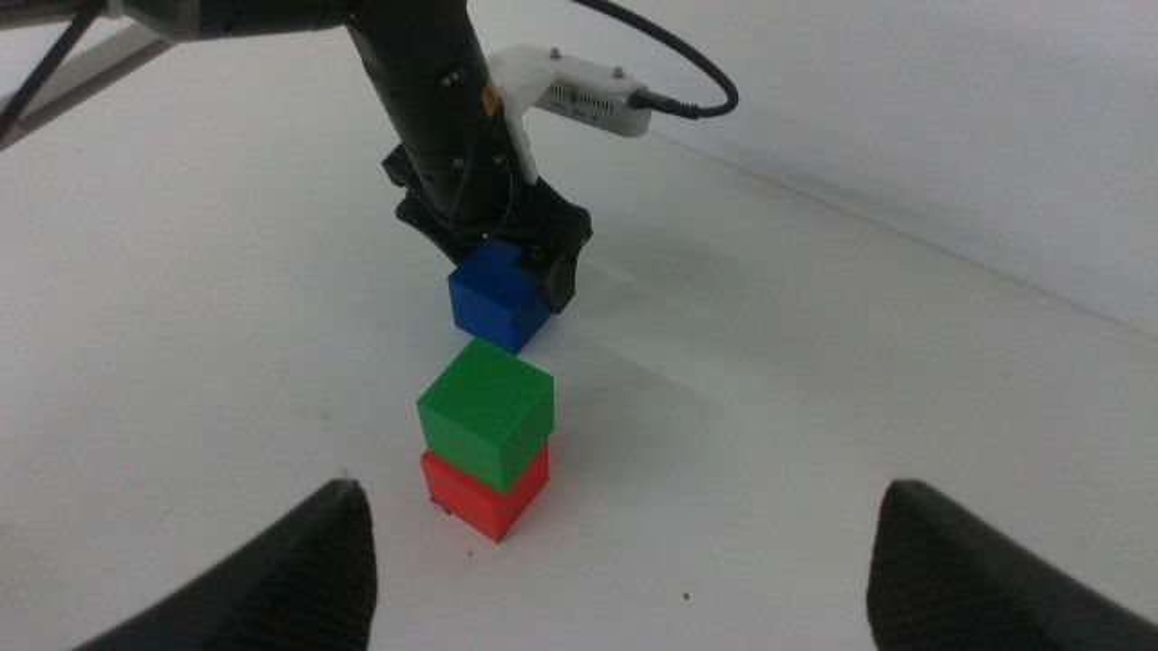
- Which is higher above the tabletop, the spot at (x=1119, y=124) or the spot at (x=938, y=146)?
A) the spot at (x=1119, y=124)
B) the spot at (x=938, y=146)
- A)
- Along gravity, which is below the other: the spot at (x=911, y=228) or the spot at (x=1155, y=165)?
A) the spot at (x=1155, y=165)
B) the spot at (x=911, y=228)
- B)
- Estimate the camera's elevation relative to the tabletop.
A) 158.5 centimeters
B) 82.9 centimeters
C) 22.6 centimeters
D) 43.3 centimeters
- D)
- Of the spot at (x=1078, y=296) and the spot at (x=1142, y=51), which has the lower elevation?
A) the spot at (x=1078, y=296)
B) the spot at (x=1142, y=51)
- A)
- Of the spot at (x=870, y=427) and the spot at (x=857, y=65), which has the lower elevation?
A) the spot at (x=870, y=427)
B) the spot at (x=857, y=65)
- A)
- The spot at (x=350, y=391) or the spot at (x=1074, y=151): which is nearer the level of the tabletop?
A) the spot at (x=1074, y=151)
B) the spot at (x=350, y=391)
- B)
